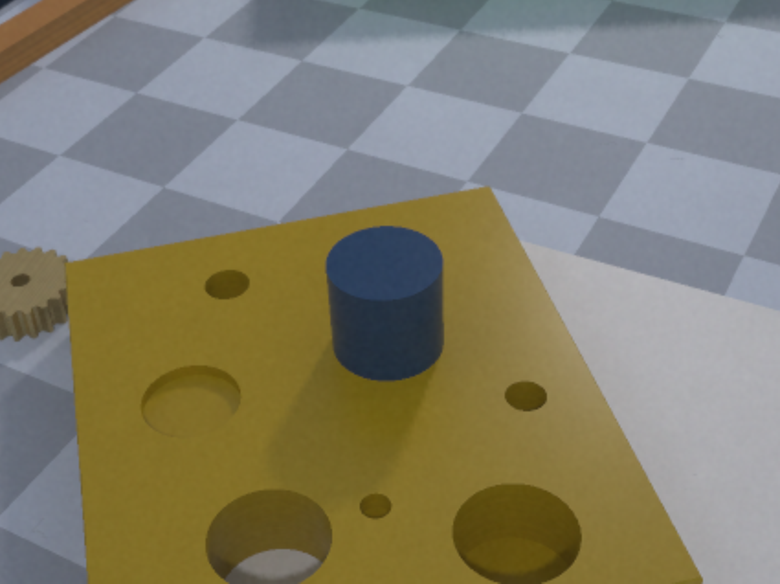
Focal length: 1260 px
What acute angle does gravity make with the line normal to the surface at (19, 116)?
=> 0°
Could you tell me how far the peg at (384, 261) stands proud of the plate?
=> 3 centimeters
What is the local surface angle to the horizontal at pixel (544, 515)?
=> 90°
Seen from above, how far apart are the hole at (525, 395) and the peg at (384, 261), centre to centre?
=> 5 centimeters
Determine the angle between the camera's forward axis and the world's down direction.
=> 49°
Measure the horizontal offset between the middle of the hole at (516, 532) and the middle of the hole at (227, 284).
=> 14 centimeters
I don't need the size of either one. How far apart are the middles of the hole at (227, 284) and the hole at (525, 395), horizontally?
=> 11 centimeters
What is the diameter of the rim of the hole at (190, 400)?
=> 3 centimeters
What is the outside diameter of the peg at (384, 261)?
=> 3 centimeters
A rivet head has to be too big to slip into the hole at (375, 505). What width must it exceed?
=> 1 centimeter
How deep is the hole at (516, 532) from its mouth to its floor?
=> 2 centimeters
